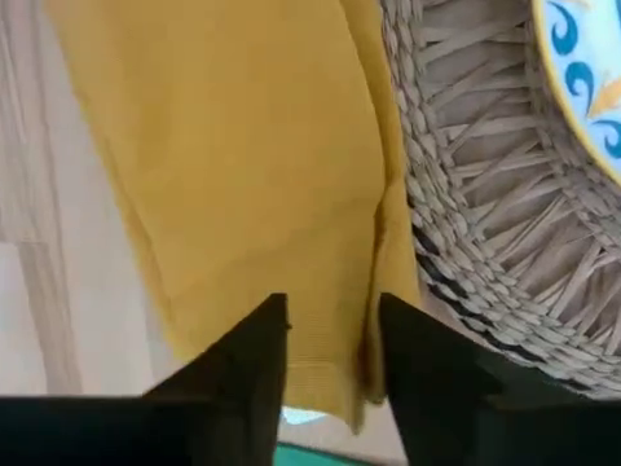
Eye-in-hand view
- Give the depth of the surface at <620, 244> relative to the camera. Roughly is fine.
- About 0.17 m
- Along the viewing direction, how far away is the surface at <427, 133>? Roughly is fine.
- About 0.16 m
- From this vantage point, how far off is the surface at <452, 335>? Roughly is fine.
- About 0.08 m
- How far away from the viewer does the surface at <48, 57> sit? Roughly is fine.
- About 0.17 m
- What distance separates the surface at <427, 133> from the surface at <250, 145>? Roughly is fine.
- About 0.07 m
